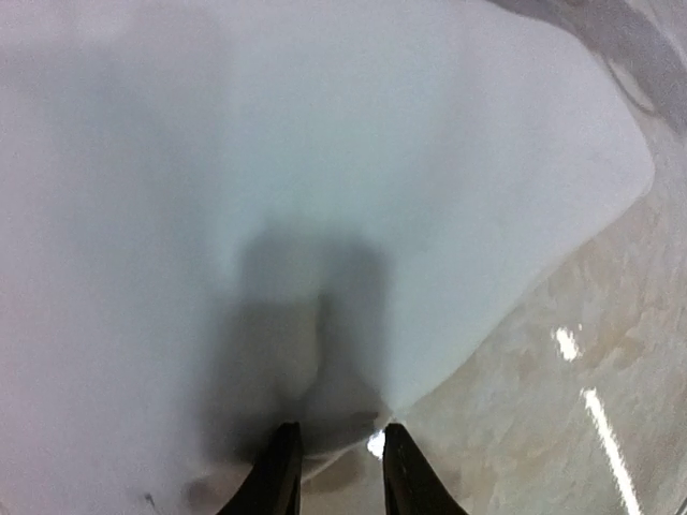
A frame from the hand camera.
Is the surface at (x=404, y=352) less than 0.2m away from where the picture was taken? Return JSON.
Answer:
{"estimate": true}
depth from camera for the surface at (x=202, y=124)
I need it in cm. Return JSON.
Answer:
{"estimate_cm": 10.5}
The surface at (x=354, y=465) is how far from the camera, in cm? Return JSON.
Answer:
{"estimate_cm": 10.8}
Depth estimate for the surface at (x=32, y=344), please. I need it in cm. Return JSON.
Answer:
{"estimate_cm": 9.0}
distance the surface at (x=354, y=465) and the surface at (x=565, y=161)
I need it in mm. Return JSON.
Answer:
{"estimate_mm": 144}
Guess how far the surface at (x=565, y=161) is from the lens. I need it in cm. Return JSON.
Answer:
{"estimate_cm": 13.2}
